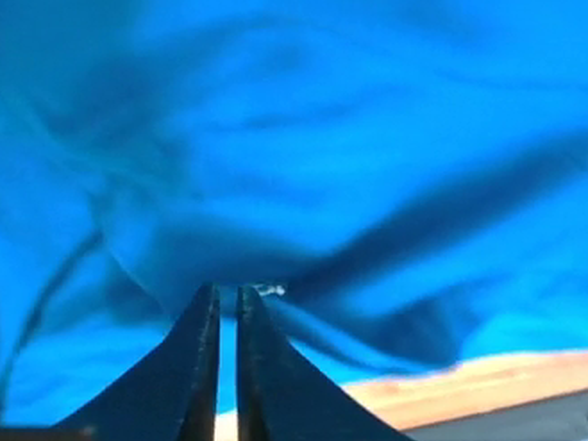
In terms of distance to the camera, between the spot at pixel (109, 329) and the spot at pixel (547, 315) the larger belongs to the spot at pixel (547, 315).
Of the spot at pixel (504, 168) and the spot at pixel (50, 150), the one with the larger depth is the spot at pixel (504, 168).
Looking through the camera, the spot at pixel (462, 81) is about 150mm away.
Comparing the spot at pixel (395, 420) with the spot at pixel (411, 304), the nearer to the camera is the spot at pixel (411, 304).
